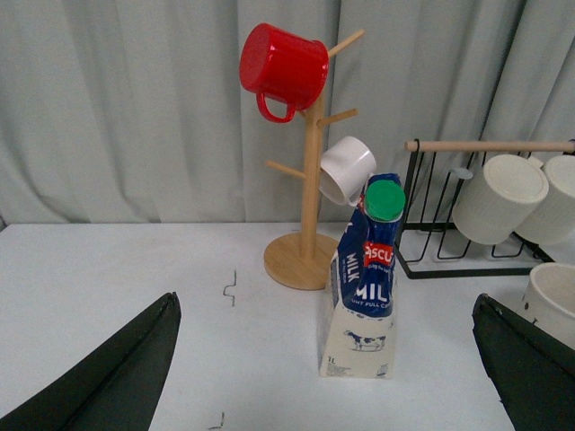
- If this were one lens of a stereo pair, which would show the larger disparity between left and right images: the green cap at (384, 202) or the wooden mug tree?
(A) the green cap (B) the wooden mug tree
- (A) the green cap
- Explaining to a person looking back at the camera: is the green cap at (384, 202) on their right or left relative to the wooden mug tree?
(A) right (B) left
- (B) left
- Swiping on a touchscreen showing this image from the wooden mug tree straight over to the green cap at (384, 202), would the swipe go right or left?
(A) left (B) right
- (B) right
